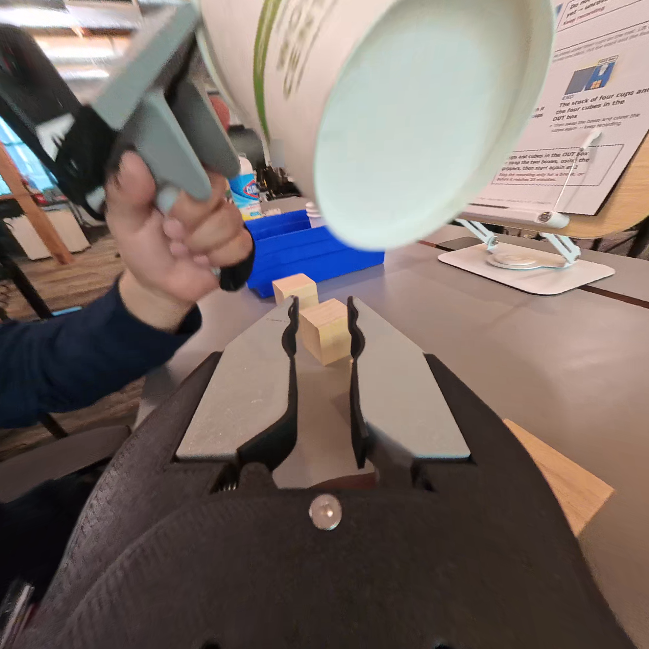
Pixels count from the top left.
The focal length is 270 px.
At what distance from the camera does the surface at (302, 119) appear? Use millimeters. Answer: about 67 millimeters
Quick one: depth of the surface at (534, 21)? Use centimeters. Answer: about 6.7 centimeters
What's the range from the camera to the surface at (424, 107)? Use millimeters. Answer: about 71 millimeters
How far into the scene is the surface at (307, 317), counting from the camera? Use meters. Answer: about 0.306 meters
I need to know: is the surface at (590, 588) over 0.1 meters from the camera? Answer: no
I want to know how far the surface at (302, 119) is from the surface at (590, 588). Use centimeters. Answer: about 10.8 centimeters
